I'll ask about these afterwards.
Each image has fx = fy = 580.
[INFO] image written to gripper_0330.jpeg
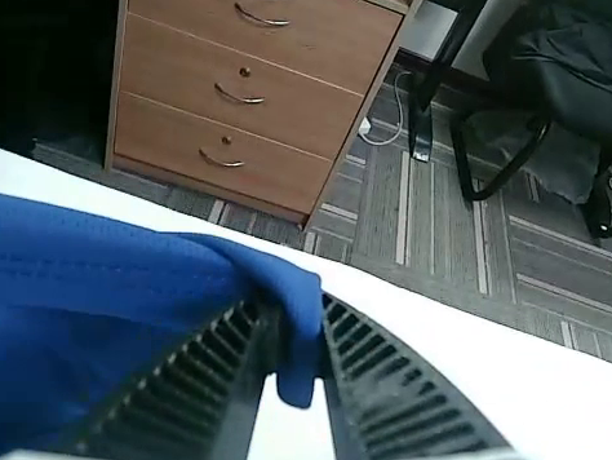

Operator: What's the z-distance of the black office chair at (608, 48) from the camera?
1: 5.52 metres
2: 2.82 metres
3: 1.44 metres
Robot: 3
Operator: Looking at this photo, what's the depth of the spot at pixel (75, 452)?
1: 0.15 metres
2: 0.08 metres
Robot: 2
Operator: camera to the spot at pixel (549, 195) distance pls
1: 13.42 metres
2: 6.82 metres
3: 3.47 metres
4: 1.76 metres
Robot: 4
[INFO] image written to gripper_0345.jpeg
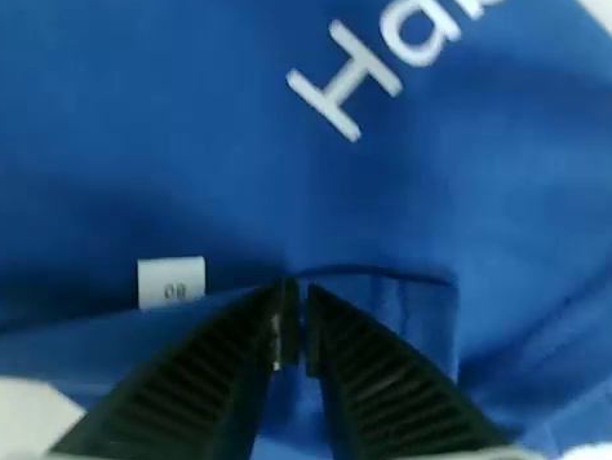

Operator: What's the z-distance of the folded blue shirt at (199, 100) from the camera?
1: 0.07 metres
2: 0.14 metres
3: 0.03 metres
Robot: 2
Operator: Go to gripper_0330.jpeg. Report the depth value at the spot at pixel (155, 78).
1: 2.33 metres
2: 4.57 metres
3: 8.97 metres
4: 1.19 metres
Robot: 4
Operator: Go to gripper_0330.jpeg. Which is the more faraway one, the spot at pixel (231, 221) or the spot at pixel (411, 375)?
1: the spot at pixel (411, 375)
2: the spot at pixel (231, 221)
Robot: 2
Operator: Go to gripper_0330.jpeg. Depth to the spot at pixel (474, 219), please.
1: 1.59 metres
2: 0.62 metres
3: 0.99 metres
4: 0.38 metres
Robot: 1
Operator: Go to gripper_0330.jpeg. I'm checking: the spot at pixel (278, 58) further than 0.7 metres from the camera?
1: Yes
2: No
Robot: 1
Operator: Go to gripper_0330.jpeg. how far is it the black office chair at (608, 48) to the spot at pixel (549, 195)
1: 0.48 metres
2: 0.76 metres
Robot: 1
